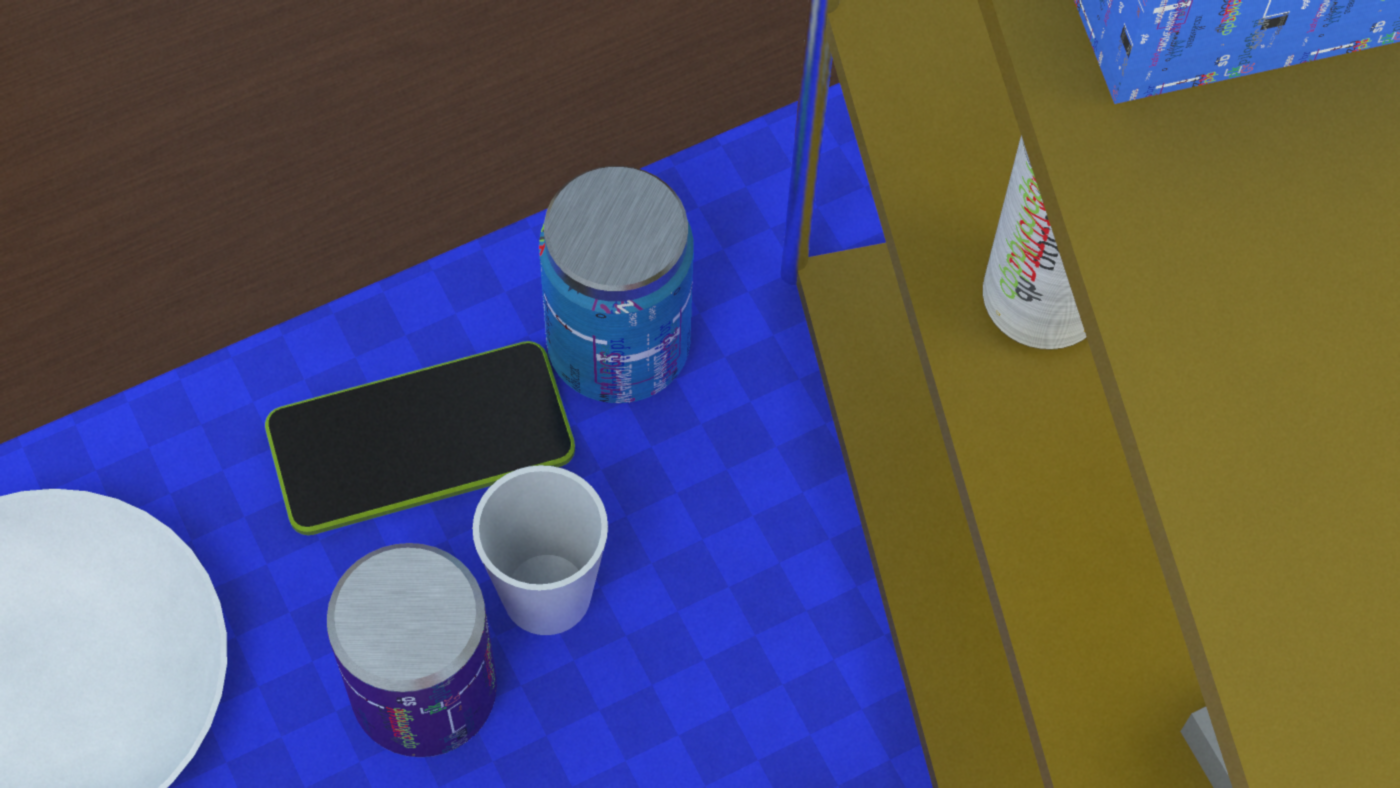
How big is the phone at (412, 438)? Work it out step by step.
Real size ≈ 15.4 cm
Opposite edges: (278, 475), (560, 398)
Size in pixels = √((560 − 278)² + (475 − 398)²) = 292 px
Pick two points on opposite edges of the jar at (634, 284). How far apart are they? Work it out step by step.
Real size ≈ 7.4 cm
Opposite edges: (542, 284), (691, 284)
Size in pixels = 691 − 542 = 149 px
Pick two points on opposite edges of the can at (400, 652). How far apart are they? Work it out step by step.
Real size ≈ 7.1 cm
Opposite edges: (339, 668), (488, 631)
Size in pixels = √((488 − 339)² + (668 − 631)²) = 154 px
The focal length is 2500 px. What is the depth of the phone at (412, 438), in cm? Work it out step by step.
Distance = focal length × real size / size in pixels = 2500 × 15.4 / 292 = 131.8 cm
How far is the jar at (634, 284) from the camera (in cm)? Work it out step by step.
Distance = focal length × real size / size in pixels = 2500 × 7.4 / 149 = 124.2 cm
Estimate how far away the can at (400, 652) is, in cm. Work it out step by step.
Distance = focal length × real size / size in pixels = 2500 × 7.1 / 154 = 115.3 cm
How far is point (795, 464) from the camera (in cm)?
132.6
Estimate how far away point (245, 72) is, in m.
2.271
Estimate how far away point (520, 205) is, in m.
2.216
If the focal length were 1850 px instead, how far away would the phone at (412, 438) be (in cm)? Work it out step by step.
Distance = focal length × real size / size in pixels = 1850 × 15.4 / 292 = 97.6 cm
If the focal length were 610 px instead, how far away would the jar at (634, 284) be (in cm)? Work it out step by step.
Distance = focal length × real size / size in pixels = 610 × 7.4 / 149 = 30.3 cm
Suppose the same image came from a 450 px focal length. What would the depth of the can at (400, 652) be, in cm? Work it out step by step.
Distance = focal length × real size / size in pixels = 450 × 7.1 / 154 = 20.7 cm
